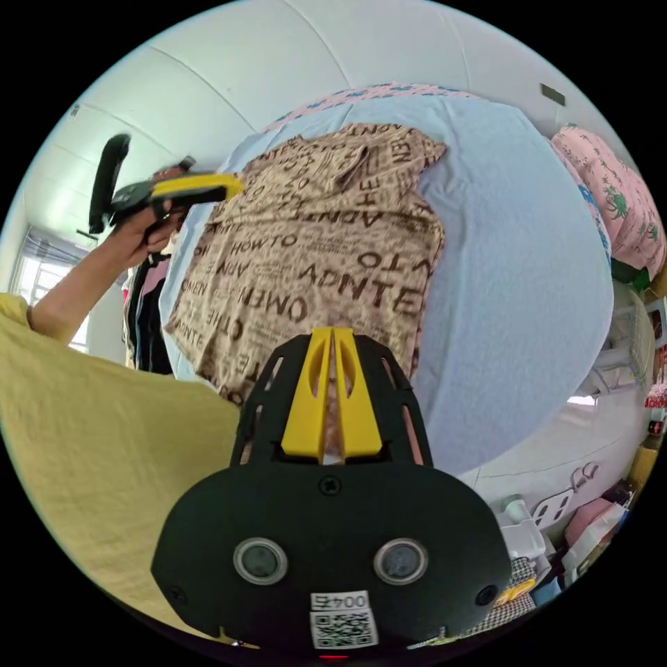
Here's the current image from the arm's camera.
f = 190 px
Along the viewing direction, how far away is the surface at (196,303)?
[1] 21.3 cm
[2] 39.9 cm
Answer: [2]
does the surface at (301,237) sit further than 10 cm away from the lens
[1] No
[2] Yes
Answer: [2]
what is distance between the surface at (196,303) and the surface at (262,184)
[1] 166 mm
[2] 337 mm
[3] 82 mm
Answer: [2]
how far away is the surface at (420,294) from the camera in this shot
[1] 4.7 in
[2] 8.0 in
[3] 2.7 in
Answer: [2]
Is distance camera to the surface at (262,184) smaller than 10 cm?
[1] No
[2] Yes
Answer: [1]
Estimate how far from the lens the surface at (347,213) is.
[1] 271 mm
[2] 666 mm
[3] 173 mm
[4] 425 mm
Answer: [1]
